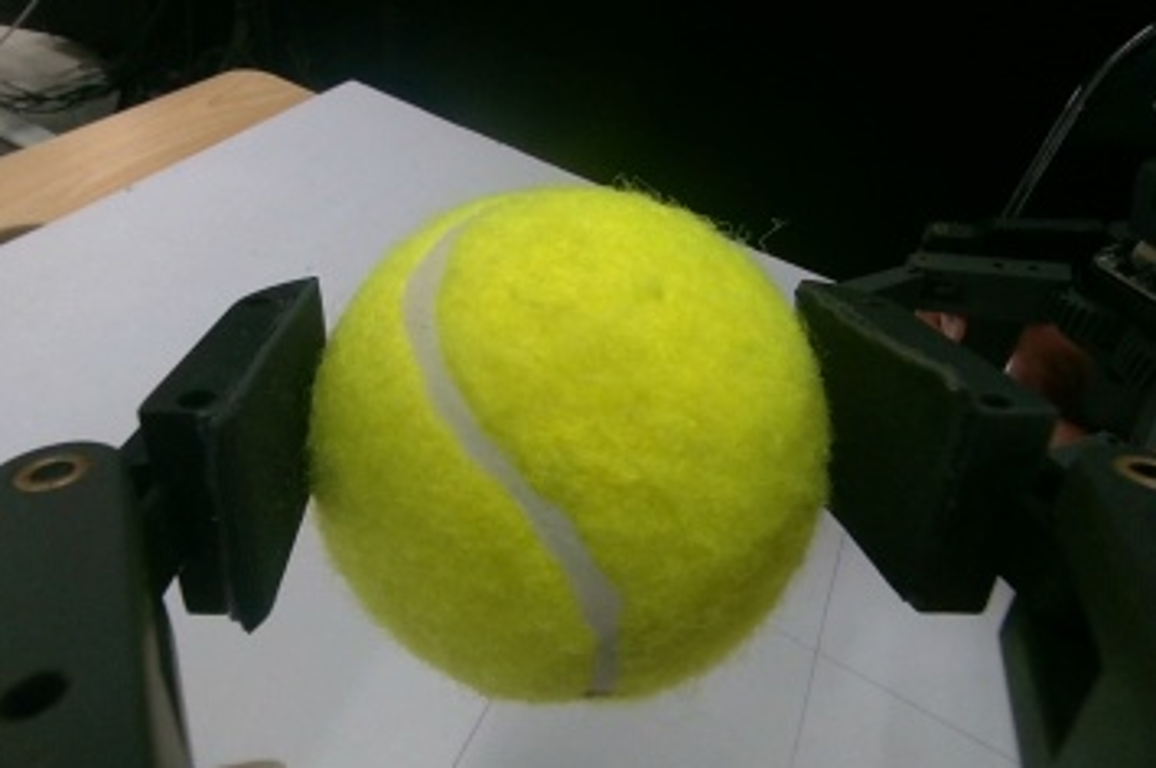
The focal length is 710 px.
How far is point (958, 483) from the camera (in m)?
0.07
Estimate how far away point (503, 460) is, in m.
0.07
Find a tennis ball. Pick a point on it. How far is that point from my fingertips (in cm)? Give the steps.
Where the fingertips would meet: pixel (541, 359), depth ~ 10.8 cm
Tennis ball: pixel (571, 411), depth ~ 7.3 cm
Ahead = object depth - fingertip depth = 7.3 - 10.8 = -3.5 cm
Right of the fingertips ~ 0.2 cm
Down from the fingertips ~ 0.7 cm
Total distance = sqrt(ahead**2 + right**2 + down**2) = sqrt((-3.5)**2 + 0.2**2 + 0.7**2) = 3.6 cm
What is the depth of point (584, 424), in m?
0.07
